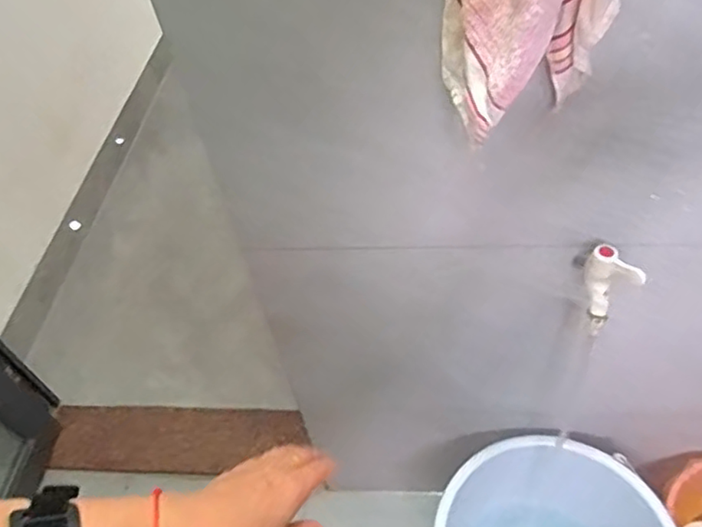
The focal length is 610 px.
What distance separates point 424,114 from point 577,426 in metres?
0.696

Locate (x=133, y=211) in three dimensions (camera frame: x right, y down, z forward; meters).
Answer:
(-0.654, -0.156, 1.841)

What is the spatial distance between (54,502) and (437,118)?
41.2 centimetres

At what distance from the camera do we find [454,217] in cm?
63.2

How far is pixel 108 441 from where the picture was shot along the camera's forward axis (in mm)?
1418

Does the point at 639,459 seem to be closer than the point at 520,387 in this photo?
No

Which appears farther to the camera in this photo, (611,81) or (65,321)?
(65,321)

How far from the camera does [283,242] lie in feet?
2.326

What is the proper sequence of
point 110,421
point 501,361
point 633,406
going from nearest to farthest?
1. point 501,361
2. point 633,406
3. point 110,421

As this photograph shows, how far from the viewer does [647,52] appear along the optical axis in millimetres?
492

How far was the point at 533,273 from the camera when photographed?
2.291ft

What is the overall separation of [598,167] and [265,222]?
355 mm

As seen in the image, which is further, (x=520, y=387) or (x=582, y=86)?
(x=520, y=387)

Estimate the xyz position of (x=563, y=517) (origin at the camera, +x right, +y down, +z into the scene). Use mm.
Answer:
(376, 449, 1081)

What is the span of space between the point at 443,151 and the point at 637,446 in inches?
28.46

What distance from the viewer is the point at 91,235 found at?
173.7cm

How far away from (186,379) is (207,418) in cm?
11.3

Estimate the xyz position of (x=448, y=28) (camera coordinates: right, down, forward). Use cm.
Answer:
(7.6, -18.3, 47.6)

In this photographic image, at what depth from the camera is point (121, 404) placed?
4.693ft

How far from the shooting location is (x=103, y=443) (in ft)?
4.646

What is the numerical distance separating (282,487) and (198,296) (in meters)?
1.232

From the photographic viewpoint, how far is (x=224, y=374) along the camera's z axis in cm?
146.0

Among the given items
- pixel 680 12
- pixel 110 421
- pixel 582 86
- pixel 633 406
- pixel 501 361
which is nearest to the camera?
pixel 680 12
